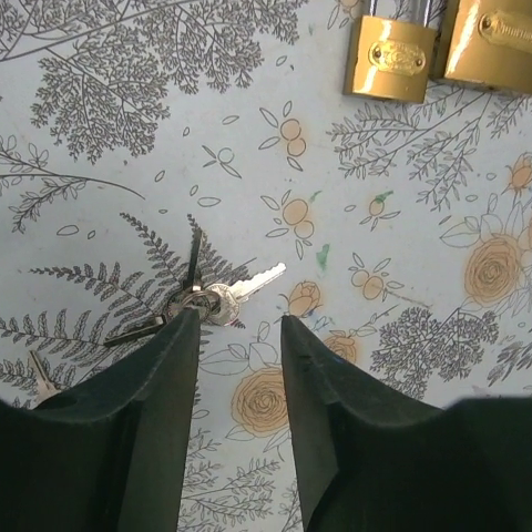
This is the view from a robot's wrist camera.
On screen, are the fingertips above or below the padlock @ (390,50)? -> In the picture, the fingertips are below the padlock @ (390,50).
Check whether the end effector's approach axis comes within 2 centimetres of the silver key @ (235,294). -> no
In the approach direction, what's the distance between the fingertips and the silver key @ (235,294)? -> The silver key @ (235,294) is 4.0 centimetres ahead.
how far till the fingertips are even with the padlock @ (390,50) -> I'd say 10.6 centimetres.
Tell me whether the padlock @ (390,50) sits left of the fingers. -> no
